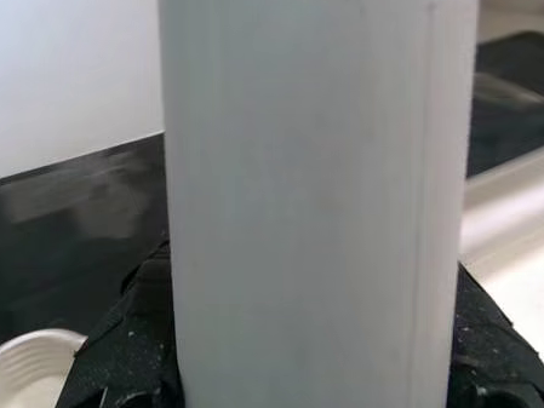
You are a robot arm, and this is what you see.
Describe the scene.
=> A large, pale grey upright object fills the middle of the view, between two black gripper fingers. Behind it are a glossy dark surface and a white wall on the left, with a bright pale surface on the right. Part of a ridged, off-white round container shows at the lower left.
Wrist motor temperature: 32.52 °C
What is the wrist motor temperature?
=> The wrist motor temperature is 32.52 °C.
distance from camera to the spot at 471,346, in centimetres?
=> 6.5 cm
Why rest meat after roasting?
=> Resting lets the juices settle back into the meat, so less is lost when it is cut.
Given the spot at 69,216 and the spot at 387,308, return the one closer to the camera.
=> The spot at 387,308
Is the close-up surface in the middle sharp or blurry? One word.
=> Blurry
What's the depth to the spot at 310,195, in centimetres?
=> 5.3 cm
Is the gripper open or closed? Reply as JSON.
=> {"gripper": "open"}
